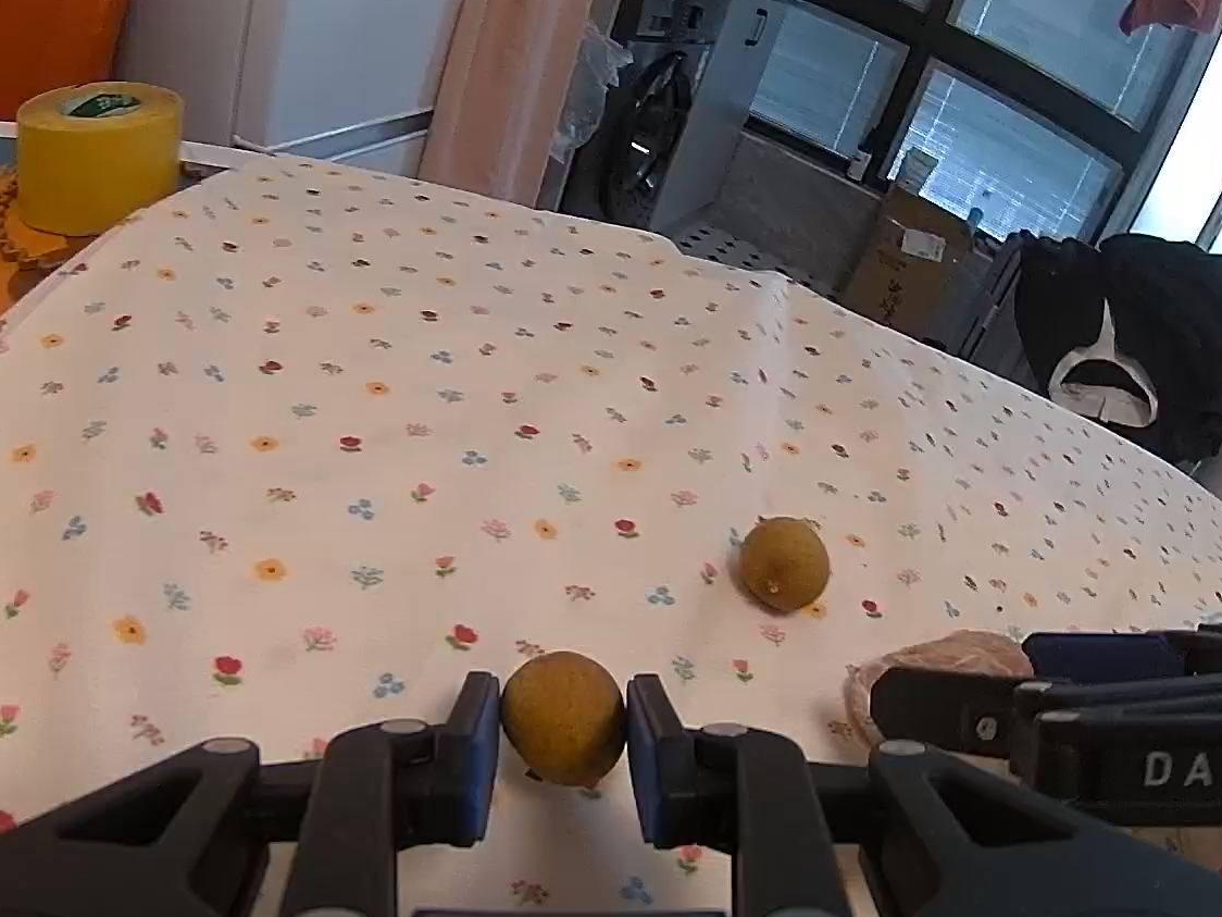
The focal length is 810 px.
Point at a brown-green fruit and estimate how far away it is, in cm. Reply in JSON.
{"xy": [560, 699], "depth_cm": 13.6}
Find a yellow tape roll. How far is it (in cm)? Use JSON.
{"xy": [95, 150], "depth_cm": 27.0}
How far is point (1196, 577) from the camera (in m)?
0.343
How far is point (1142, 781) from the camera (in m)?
0.109
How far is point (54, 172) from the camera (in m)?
0.269
